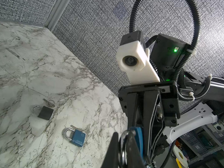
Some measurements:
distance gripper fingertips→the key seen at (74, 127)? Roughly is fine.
Around 12 in.
